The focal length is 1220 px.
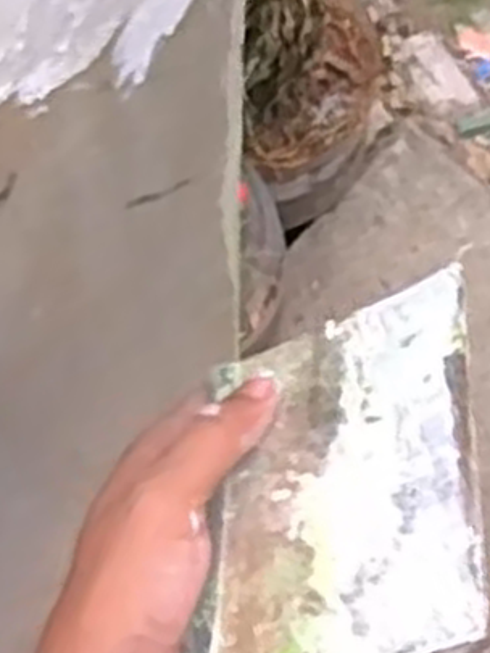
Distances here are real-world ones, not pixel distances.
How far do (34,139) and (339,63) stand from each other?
2.912ft

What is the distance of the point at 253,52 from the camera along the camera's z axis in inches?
42.12

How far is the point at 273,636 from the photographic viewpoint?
30.5 cm

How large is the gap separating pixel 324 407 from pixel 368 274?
1.064m

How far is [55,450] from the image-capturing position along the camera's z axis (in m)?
0.550

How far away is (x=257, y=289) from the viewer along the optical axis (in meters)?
1.179

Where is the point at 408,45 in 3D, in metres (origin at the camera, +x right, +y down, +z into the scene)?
(0.211, -0.361, 1.588)

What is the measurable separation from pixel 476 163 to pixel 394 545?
1.303 metres

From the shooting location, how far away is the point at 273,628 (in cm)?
30.7

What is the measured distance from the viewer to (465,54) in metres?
1.621

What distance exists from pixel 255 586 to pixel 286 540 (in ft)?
0.047

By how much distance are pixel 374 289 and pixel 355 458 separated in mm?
1076

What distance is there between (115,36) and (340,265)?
108.3 centimetres

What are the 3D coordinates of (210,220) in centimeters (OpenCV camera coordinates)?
(-1.5, -4.6, 53.3)

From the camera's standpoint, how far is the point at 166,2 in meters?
0.351

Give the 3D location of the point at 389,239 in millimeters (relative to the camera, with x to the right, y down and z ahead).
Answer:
(167, -101, 1418)

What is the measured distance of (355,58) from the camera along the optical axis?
120.4cm

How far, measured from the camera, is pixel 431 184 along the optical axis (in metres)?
1.440
